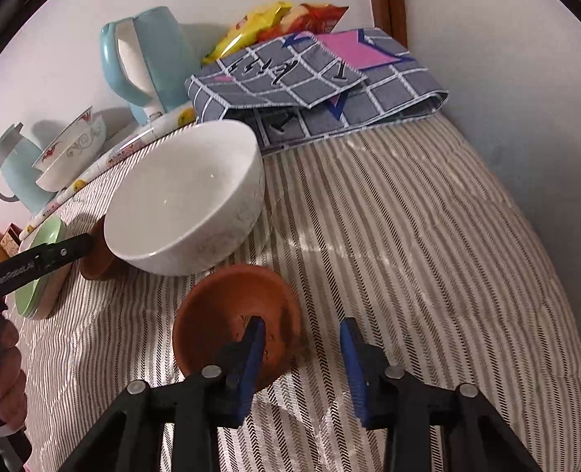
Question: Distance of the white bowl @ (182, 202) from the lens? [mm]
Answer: 193 mm

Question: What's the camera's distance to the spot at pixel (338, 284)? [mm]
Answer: 148 mm

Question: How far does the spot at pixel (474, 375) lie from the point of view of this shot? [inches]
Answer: 3.8 in

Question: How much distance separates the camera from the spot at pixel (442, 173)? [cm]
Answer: 18.0 cm

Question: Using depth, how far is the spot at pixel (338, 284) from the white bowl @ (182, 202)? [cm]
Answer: 13.8 cm

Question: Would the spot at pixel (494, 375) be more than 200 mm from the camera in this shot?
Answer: No

